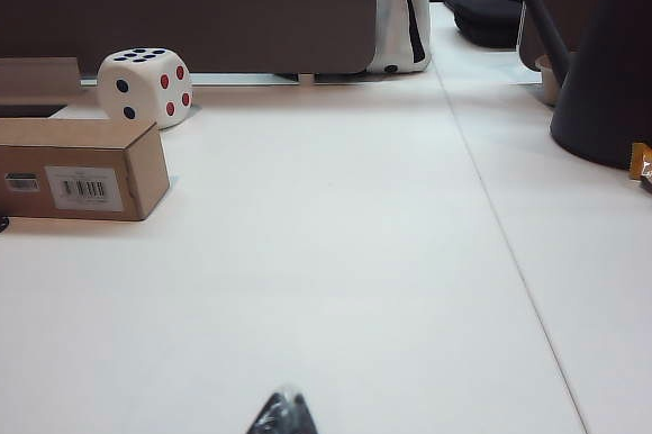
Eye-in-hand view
* **the rectangular box at (62, 169) fingertip range (cm):** 39.4
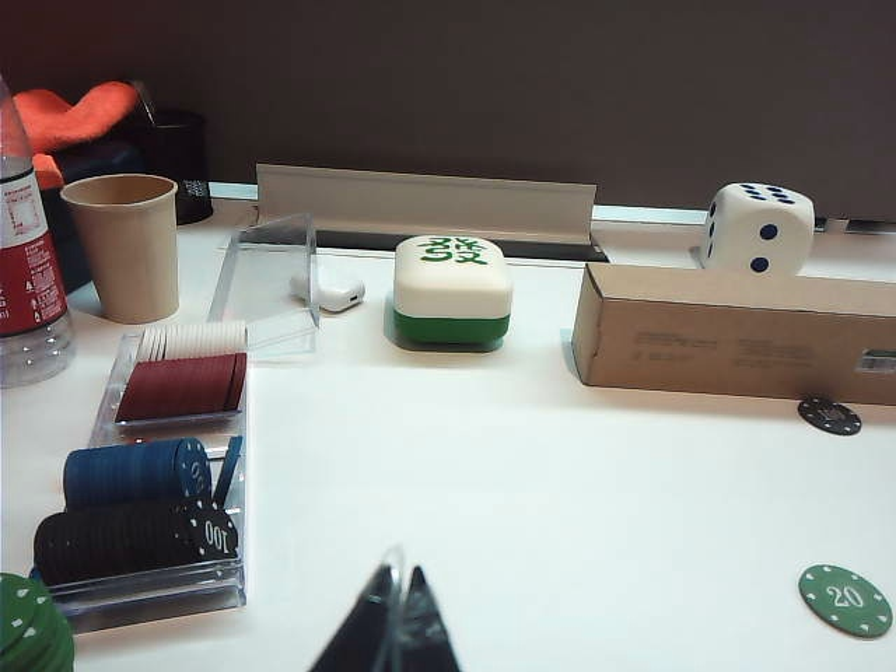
* **the black chip at (819, 412) fingertip range (cm):** 41.6
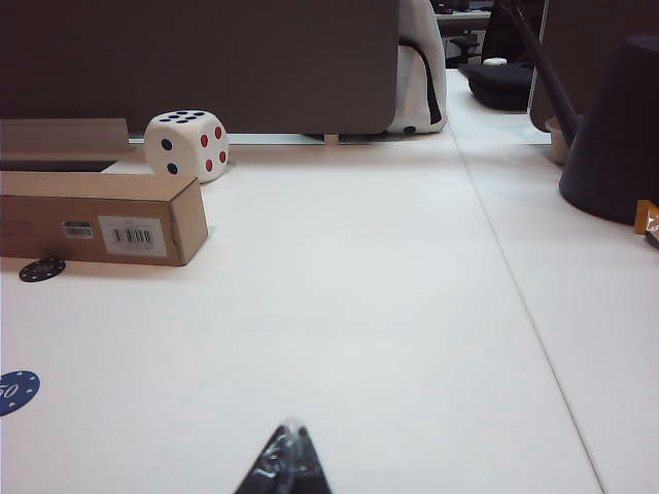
* **the rectangular box at (72, 216) fingertip range (cm):** 41.6
